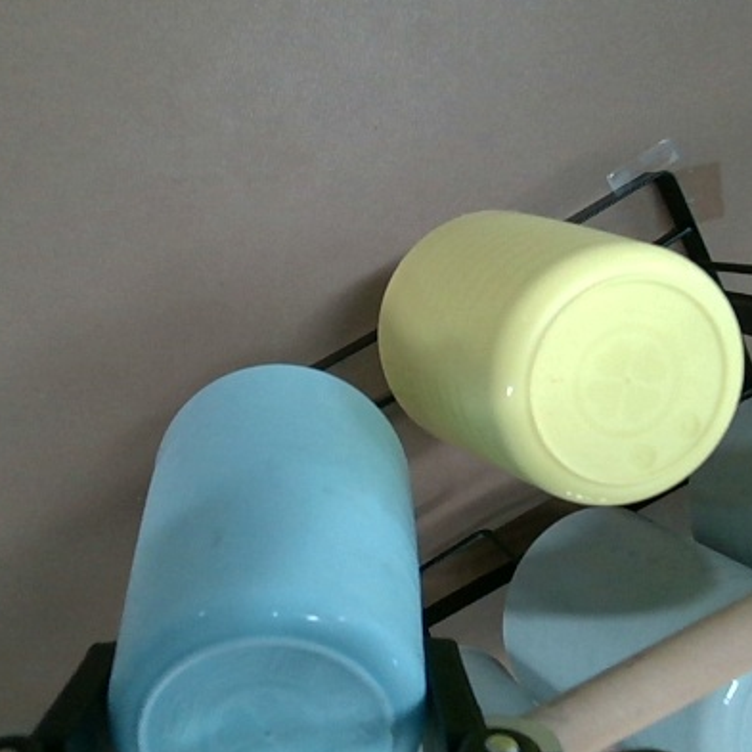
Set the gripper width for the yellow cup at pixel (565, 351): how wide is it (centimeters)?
5.6cm
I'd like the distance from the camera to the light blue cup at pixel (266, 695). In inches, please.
5.0in
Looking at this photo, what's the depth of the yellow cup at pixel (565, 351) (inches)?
6.0in
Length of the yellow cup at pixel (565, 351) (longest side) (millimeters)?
98mm
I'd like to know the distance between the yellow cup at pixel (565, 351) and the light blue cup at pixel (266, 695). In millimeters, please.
89mm
